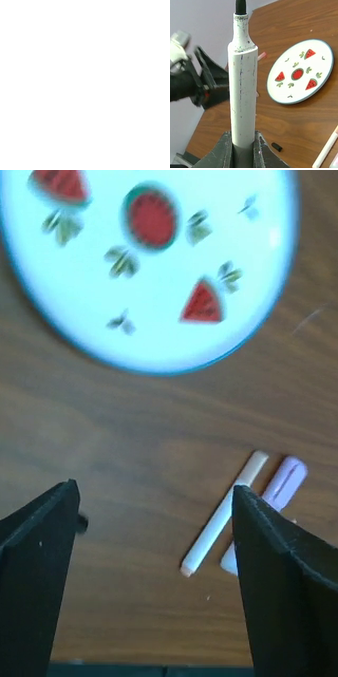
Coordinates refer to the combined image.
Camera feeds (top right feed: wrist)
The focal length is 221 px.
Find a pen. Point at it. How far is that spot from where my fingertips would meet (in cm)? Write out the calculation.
Where the fingertips would meet: pixel (243, 137), depth ≈ 14.9 cm
Pen: pixel (241, 74), depth ≈ 9.5 cm
Ahead = object depth - fingertip depth = 9.5 - 14.9 = -5.4 cm
Right of the fingertips ≈ 0.0 cm
Down from the fingertips ≈ -3.4 cm
Distance = √(ahead² + right² + down²) = √((-5.4)² + 0.0² + (-3.4)²) = 6.4 cm
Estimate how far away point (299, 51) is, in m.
0.65
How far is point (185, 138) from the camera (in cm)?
90.9
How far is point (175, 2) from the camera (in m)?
0.82
